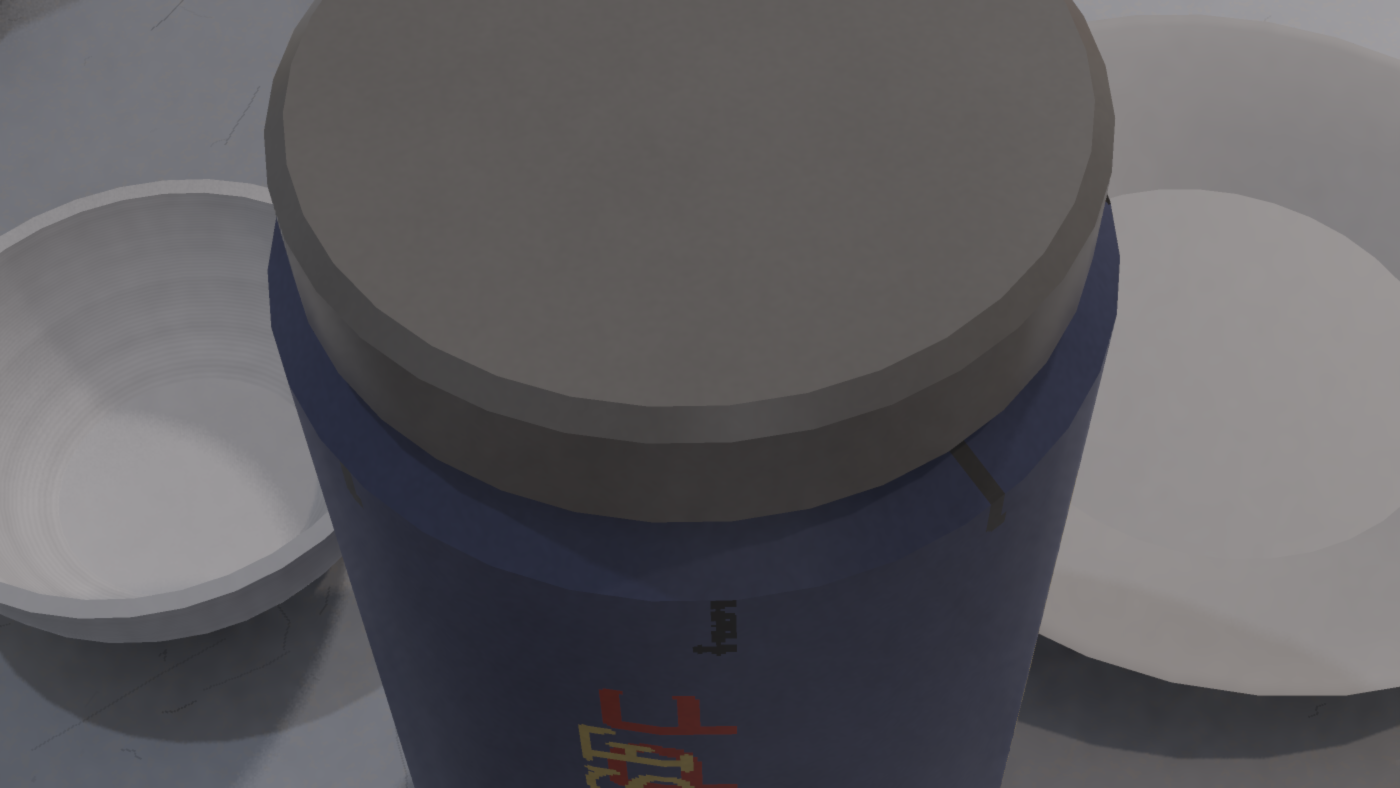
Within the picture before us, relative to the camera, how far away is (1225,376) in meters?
0.325

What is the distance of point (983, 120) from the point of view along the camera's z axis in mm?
164

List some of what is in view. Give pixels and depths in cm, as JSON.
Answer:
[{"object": "bowl", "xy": [150, 419], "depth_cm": 32.4}]

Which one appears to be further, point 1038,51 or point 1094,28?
point 1094,28

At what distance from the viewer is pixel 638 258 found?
15.6cm

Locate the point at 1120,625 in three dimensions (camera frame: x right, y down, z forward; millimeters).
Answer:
(61, 34, 284)

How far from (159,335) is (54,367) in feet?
0.058

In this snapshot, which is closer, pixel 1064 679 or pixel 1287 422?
pixel 1064 679

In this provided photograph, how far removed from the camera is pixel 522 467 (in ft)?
0.506

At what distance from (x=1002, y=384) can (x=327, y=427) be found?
0.058 meters

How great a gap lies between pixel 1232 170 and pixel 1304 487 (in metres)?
0.067

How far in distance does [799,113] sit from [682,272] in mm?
20

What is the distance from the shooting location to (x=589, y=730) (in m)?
0.181

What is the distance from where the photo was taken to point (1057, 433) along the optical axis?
169 mm

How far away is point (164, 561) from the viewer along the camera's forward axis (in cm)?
30.7

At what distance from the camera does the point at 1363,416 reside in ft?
1.049

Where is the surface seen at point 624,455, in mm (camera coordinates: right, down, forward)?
(-6, 5, 149)

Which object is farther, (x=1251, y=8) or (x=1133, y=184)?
(x=1251, y=8)
